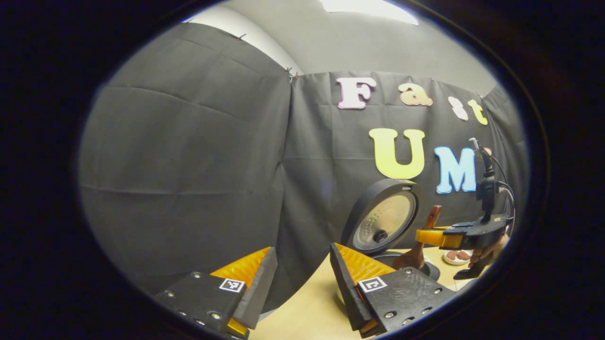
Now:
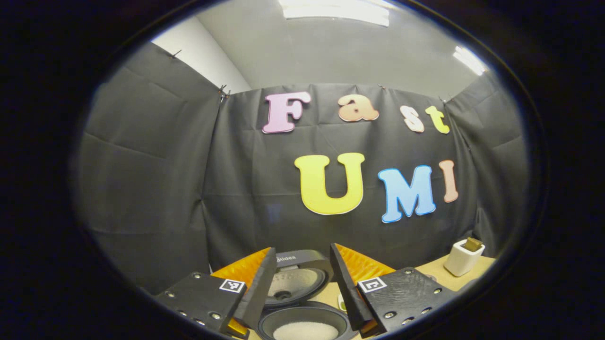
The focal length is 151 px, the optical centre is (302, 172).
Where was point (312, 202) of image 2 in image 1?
[384, 167]
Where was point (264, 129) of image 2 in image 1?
[340, 105]
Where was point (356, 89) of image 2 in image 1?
[411, 79]
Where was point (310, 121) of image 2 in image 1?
[378, 102]
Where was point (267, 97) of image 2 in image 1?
[338, 79]
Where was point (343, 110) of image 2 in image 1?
[404, 95]
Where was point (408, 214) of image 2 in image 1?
[456, 189]
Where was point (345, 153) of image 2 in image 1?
[409, 129]
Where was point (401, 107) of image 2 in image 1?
[449, 98]
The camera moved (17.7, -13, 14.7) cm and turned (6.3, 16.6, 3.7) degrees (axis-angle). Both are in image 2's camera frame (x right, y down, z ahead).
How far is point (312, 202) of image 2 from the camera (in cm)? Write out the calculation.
In image 1: (384, 167)
Lens distortion: too large to triangulate
Estimated depth: about 70.7 cm
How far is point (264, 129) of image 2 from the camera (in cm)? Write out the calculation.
In image 1: (340, 105)
Lens distortion: too large to triangulate
Estimated depth: about 84.4 cm
